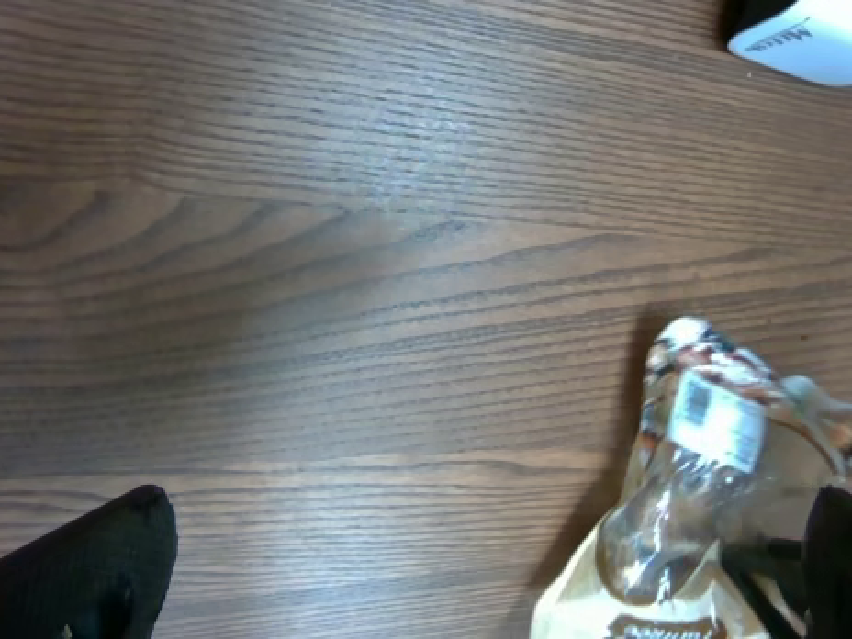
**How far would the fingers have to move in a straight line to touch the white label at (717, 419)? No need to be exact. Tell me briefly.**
I estimate 0.25 m.

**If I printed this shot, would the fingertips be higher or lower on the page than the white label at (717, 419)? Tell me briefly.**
The fingertips are lower in the shot.

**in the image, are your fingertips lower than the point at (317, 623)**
No.

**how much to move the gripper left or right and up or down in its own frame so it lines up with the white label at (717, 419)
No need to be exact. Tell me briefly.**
Move 0.12 m to the right and 0.12 m down.

